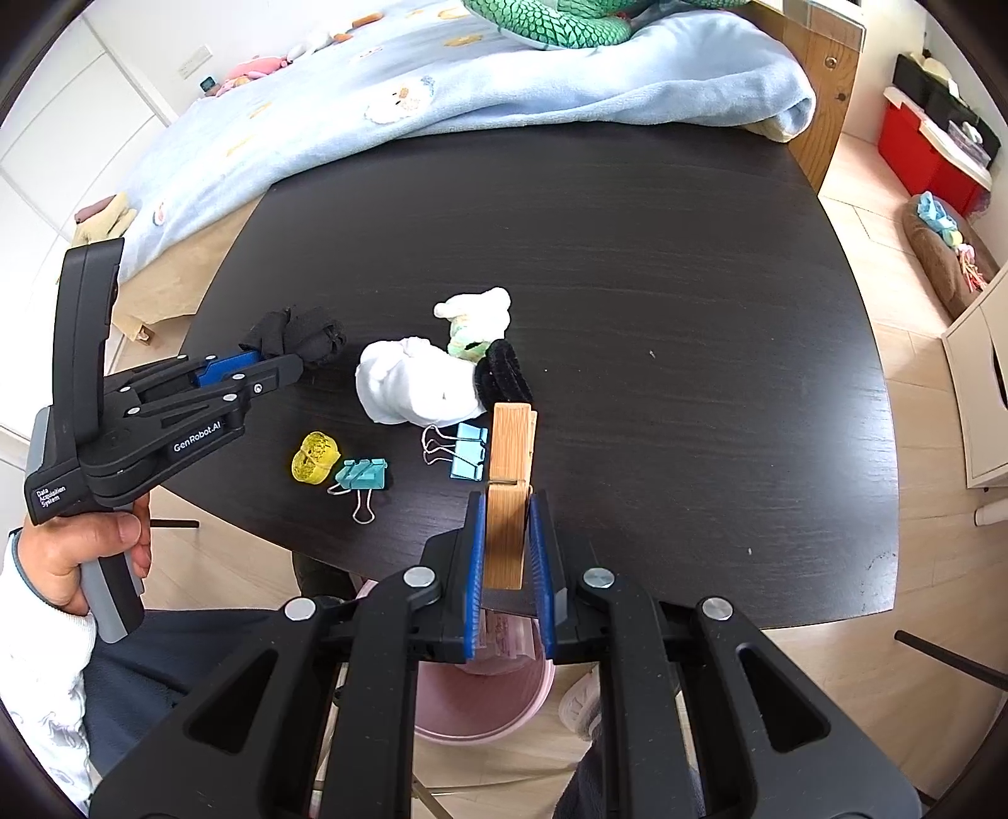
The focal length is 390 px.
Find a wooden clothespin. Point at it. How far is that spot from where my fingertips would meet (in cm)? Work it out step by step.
Where the fingertips would meet: pixel (506, 515), depth ~ 12.9 cm
Wooden clothespin: pixel (510, 485), depth ~ 12.0 cm
Ahead = object depth - fingertip depth = 12.0 - 12.9 = -0.9 cm
Right of the fingertips ~ 0.1 cm
Down from the fingertips ~ -1.2 cm
Total distance = sqrt(ahead**2 + right**2 + down**2) = sqrt((-0.9)**2 + 0.1**2 + (-1.2)**2) = 1.5 cm
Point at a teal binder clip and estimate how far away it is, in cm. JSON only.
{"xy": [362, 475], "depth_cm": 19.1}
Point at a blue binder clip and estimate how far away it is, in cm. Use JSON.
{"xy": [466, 454], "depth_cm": 18.1}
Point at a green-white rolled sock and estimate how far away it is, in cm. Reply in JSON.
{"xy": [473, 314], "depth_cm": 18.3}
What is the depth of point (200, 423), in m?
0.13
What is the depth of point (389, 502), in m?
0.19
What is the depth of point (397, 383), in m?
0.17
